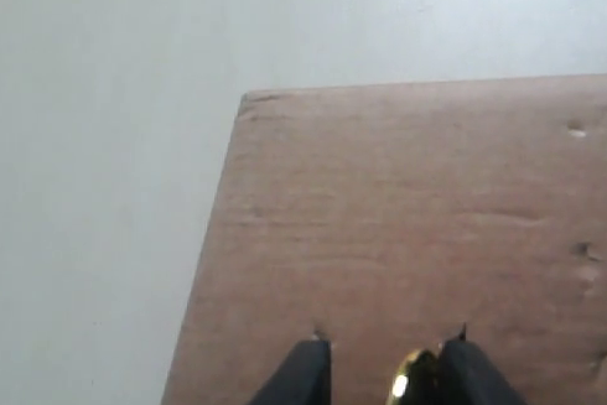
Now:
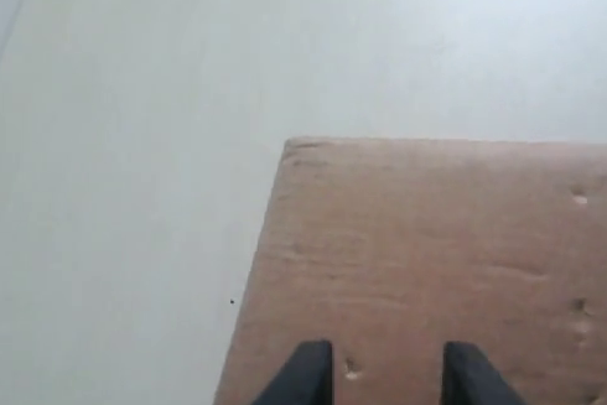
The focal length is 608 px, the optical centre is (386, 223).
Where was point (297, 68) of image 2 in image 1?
[267, 39]
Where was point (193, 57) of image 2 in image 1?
[156, 33]
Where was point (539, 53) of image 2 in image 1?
[523, 10]
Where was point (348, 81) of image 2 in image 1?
[321, 49]
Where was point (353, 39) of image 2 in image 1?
[325, 5]
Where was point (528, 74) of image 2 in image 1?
[512, 33]
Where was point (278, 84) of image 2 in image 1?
[246, 57]
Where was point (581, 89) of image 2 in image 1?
[569, 45]
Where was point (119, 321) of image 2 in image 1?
[84, 314]
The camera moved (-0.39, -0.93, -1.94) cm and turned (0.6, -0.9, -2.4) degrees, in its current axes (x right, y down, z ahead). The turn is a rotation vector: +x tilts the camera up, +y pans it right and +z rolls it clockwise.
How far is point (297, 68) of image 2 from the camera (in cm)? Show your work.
In image 1: (267, 39)
Lens distortion: small
Without the rotation = (267, 39) rotated by (-0.6, 0.9, 2.4) degrees = (285, 42)
Disparity in y = 42 - 68 = -26 px
Pixels from centre = 42 - 223 = -181 px
Depth = (focal length * move down - pixels from centre * move ahead) / disparity = (608 * (-0.93) - (-181) * (-1.94)) / (-26) = (-565.44 - 351.14) / (-26) = -916.58 / (-26) = 35.3 cm
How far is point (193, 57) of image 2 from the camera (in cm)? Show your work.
In image 1: (156, 33)
Lens distortion: small
Without the rotation = (156, 33) rotated by (-0.6, 0.9, 2.4) degrees = (176, 32)
Disparity in y = 32 - 57 = -25 px
Pixels from centre = 32 - 223 = -191 px
Depth = (focal length * move down - pixels from centre * move ahead) / disparity = (608 * (-0.93) - (-191) * (-1.94)) / (-25) = (-565.44 - 370.54) / (-25) = -935.98 / (-25) = 37.4 cm
